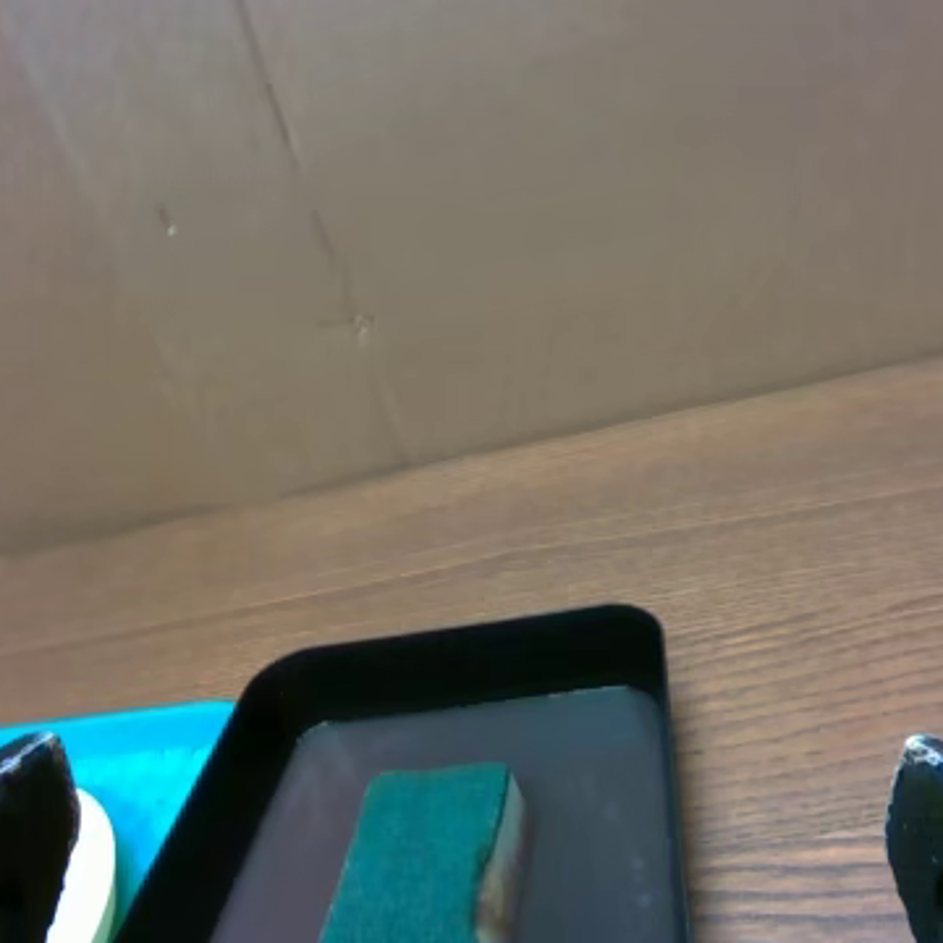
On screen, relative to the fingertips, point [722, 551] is higher.
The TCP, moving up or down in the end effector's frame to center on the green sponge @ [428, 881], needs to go 16.3cm down.
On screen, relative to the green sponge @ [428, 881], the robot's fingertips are higher.
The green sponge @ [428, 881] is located 20.4cm from the end effector's fingertips.
